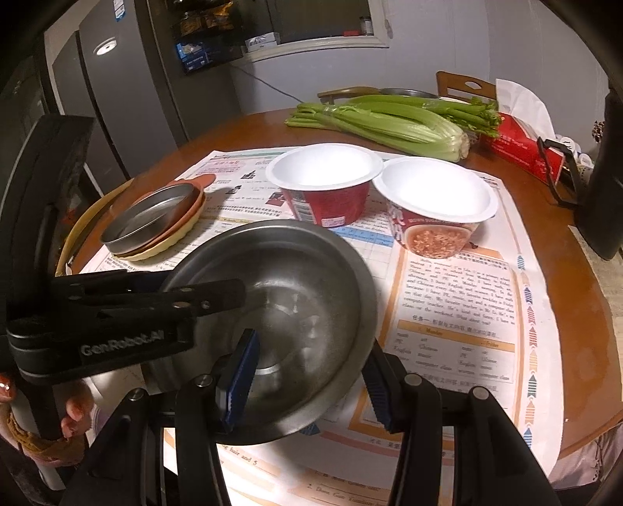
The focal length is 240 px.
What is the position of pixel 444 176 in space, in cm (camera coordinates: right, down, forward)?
(13.0, -9.2, 19.0)

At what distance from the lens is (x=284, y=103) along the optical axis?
3.922 feet

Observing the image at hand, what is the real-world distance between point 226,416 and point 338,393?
4.5cm

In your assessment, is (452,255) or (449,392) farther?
(452,255)

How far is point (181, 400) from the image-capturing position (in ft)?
0.206

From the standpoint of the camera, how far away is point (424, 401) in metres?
0.062

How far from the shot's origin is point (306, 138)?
1.328 feet

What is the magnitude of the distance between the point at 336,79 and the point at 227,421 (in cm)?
150.0

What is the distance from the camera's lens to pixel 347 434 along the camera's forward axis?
0.365 feet

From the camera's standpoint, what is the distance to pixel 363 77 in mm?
978

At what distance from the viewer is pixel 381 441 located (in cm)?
10.5

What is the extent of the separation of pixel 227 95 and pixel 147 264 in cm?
134.4

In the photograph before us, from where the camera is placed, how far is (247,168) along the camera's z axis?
0.346 metres

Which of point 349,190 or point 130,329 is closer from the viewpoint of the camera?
point 130,329

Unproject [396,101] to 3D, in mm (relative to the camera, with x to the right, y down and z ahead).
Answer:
(181, -355, 378)

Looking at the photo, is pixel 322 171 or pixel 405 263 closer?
pixel 405 263

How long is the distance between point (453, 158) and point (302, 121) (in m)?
0.339

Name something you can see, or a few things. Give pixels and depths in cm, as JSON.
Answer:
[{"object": "cream plate", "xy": [169, 243], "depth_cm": 22.1}]
